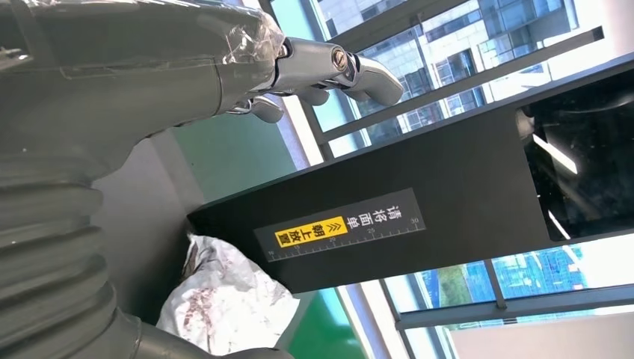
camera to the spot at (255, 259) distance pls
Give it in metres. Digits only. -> 0.425
